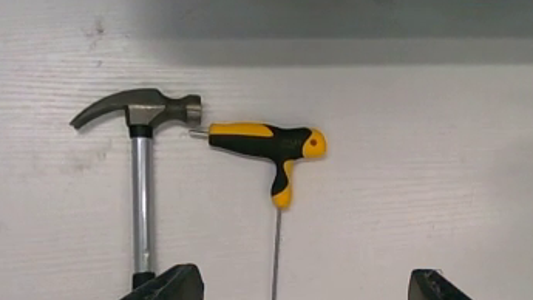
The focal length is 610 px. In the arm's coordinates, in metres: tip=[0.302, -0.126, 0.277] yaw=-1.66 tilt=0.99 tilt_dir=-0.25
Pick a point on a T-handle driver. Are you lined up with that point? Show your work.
T-handle driver: pixel (272, 147)
Where the gripper would land if lowered vertically: (231, 271)
Error right in the picture ≈ 0.024 m
Error up in the picture ≈ 0.080 m
Picture right, in the arm's axes = (cos(yaw), sin(yaw)) = (cos(-1.66), sin(-1.66)) = (-0.089, -0.996)
Picture up, in the arm's axes = (-sin(yaw), cos(yaw)) = (0.996, -0.089)
Move = error right × picture right + error up × picture up = 0.024 × (-0.089, -0.996) + 0.080 × (0.996, -0.089) = (0.078, -0.031) m
Goal = tip + move = (0.302, -0.126) + (0.078, -0.031) = (0.380, -0.157) m
Distance to move = √(0.078² + (-0.031)²) = 0.084 m
Lined up (within 0.02 m)? 0.084 ≥ 0.02, so no
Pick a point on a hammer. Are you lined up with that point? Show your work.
Hammer: pixel (141, 113)
Where the gripper would land if lowered vertically: (231, 271)
Error right in the picture ≈ -0.059 m
Error up in the picture ≈ 0.099 m
Picture right, in the arm's axes = (cos(yaw), sin(yaw)) = (cos(-1.66), sin(-1.66)) = (-0.089, -0.996)
Picture up, in the arm's axes = (-sin(yaw), cos(yaw)) = (0.996, -0.089)
Move = error right × picture right + error up × picture up = -0.059 × (-0.089, -0.996) + 0.099 × (0.996, -0.089) = (0.104, 0.050) m
Goal = tip + move = (0.302, -0.126) + (0.104, 0.050) = (0.406, -0.076) m
Distance to move = √(0.104² + 0.050²) = 0.115 m
Lined up (within 0.02 m)? 0.115 ≥ 0.02, so no
